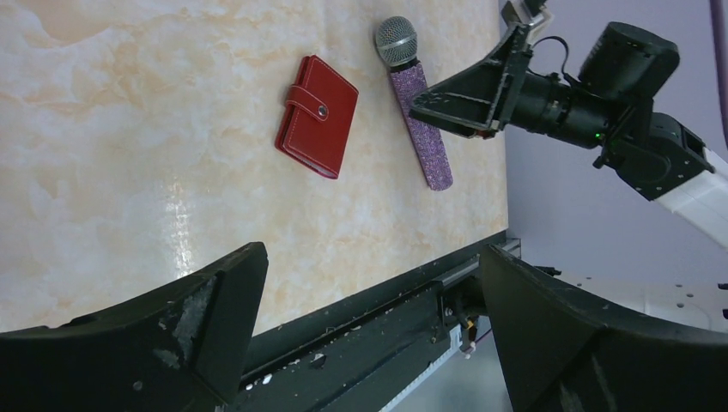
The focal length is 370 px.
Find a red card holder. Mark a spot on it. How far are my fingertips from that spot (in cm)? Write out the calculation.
Where the fingertips would meet: at (370, 254), depth ≈ 14.9 cm
Red card holder: at (312, 137), depth ≈ 36.0 cm
Forward = object depth − fingertip depth = 36.0 − 14.9 = 21.1 cm
Right of the fingertips ≈ -5.6 cm
Down from the fingertips ≈ -8.5 cm
Total distance = √(forward² + right² + down²) = √(21.1² + (-5.6)² + (-8.5)²) = 23.4 cm
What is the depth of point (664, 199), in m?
0.372
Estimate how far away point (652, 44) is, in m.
0.320
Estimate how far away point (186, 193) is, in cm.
28.1
